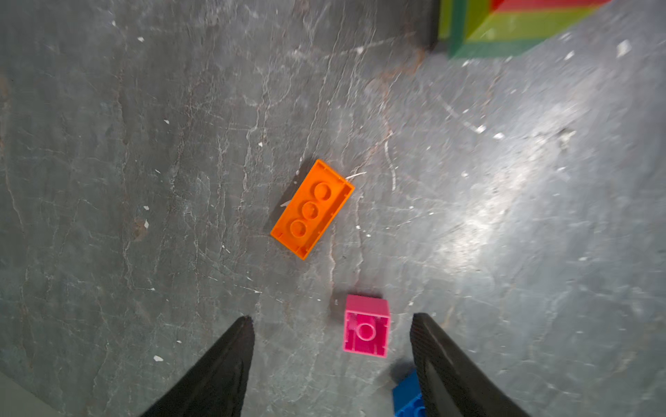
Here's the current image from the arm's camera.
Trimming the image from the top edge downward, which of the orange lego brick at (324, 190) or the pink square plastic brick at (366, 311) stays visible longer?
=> the pink square plastic brick
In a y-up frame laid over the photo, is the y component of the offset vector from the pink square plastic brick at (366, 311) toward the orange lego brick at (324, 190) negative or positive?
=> positive
